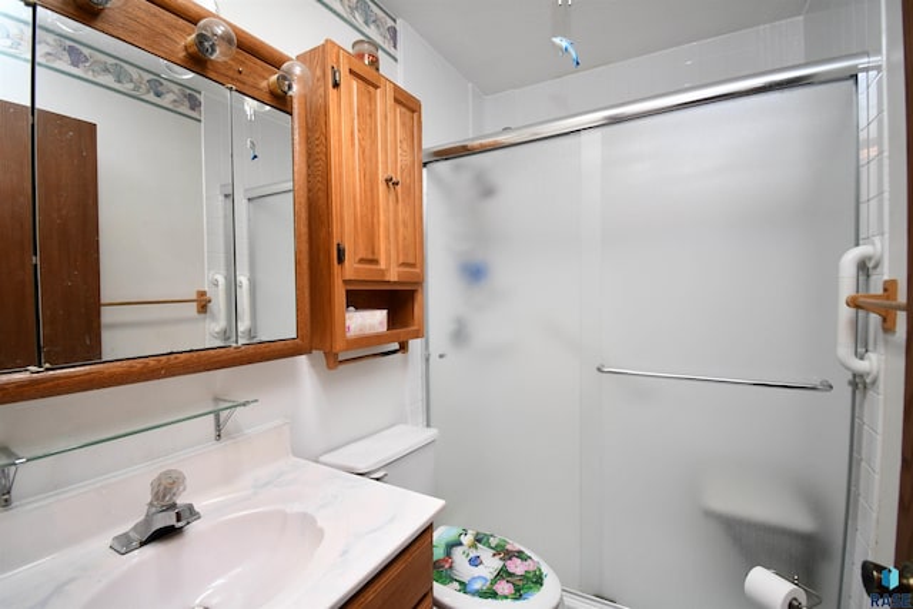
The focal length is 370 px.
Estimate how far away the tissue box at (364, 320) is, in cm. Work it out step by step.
Opposite edges: (345, 322), (388, 322)
Actual size ≈ 14.2 cm
Apparent size = 388 - 345 = 43 px
Distance from the camera = focal length * actual size / apparent size = 370 * 14.2 / 43 = 122.2 cm
